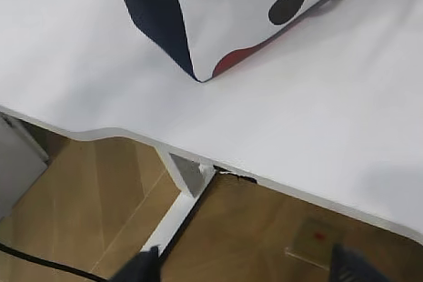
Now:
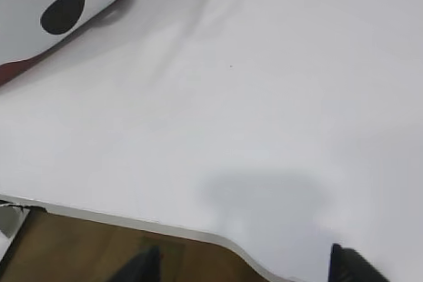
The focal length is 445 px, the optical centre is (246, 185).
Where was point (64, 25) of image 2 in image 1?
[286, 16]
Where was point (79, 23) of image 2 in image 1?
[299, 13]
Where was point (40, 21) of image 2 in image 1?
[268, 13]
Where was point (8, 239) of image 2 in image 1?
[194, 198]
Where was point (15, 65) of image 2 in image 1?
[243, 52]
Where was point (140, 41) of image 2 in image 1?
[352, 31]
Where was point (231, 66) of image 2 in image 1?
out of view
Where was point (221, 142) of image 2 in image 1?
out of view
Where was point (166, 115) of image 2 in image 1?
[371, 106]
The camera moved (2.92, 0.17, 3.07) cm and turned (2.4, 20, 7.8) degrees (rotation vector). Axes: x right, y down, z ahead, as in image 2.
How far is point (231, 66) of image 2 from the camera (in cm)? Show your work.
Same point in image 1: out of view, so can't triangulate
Depth by eye: about 44.7 cm
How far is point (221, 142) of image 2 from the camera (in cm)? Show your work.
Same point in image 1: out of view, so can't triangulate
Depth by eye: about 39.0 cm
